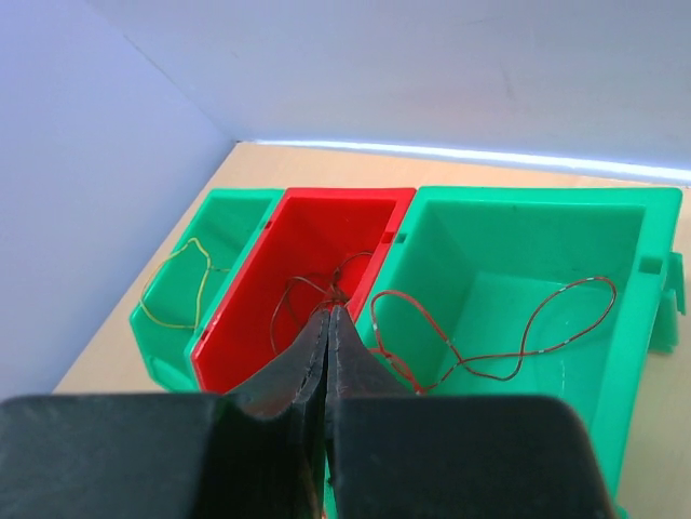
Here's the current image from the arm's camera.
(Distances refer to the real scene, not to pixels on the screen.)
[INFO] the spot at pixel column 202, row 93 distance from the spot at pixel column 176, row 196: 16 cm
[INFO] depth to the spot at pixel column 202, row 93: 60 cm
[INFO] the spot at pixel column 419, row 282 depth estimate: 23 cm
